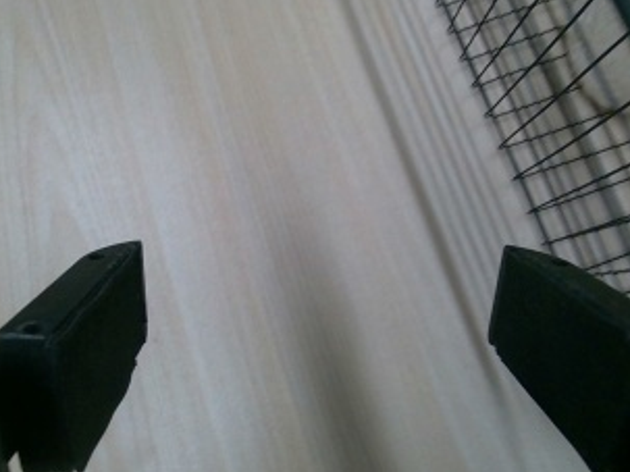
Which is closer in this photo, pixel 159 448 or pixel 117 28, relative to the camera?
pixel 159 448

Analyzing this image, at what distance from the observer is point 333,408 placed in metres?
0.165

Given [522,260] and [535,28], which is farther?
[535,28]

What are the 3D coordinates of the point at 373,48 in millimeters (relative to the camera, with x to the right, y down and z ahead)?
(24, -78, 189)

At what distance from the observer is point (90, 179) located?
6.97 inches

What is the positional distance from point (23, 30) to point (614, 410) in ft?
0.786

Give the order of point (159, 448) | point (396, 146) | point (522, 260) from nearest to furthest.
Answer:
point (522, 260) → point (159, 448) → point (396, 146)

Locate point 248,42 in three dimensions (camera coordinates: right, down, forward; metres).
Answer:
(-0.028, -0.082, 0.189)

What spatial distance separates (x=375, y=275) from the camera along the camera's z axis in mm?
174

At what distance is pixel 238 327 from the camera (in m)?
0.169

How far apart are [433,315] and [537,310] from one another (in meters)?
0.087

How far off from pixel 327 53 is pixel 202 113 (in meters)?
0.058

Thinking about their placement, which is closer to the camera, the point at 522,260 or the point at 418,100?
the point at 522,260

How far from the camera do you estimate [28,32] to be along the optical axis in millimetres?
188

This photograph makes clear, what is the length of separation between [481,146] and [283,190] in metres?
0.079

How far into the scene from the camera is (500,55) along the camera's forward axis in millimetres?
190

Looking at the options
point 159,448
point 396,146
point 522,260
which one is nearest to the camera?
point 522,260

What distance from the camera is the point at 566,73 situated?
0.620 feet

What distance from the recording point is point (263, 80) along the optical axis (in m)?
0.186

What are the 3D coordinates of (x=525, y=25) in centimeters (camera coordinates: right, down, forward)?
(8.6, -8.6, 19.2)

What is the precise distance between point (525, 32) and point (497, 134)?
0.046 meters

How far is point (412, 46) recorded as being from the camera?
7.47 inches

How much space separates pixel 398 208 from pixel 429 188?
1.5 centimetres
